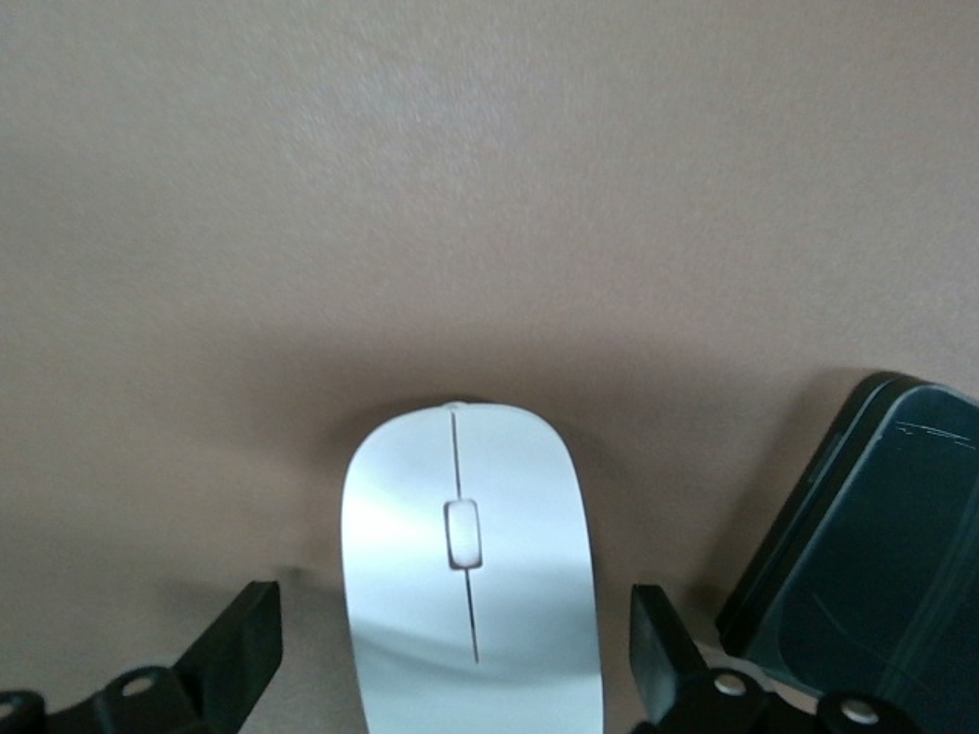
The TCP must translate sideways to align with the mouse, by 4 millimetres to the right.
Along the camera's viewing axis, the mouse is 145 millimetres out.
